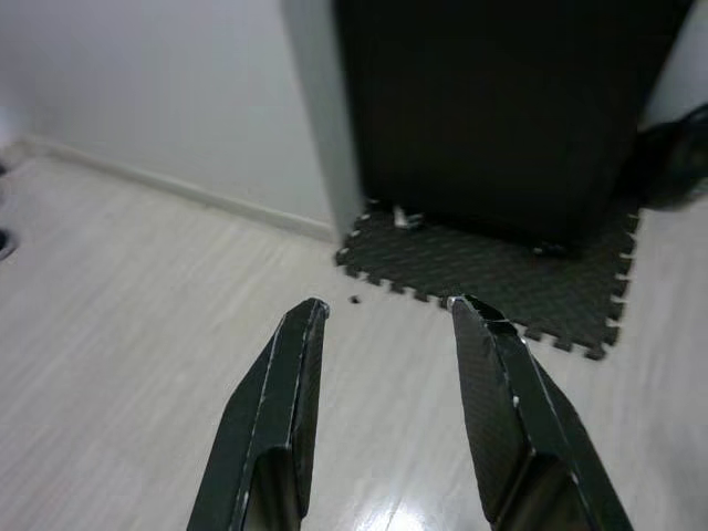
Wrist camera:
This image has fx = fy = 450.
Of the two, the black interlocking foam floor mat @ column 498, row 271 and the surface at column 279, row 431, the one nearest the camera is the surface at column 279, row 431.
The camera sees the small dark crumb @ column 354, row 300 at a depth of 93.8 cm.
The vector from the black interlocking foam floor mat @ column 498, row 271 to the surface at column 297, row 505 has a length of 89.9 cm.
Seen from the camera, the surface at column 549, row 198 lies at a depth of 83.5 cm.
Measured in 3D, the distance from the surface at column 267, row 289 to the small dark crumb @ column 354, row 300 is 21.3 cm.
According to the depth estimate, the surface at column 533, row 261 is 92.5 cm from the camera.
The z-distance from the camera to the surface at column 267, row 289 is 101.7 cm.
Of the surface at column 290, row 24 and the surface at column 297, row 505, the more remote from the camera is the surface at column 290, row 24.
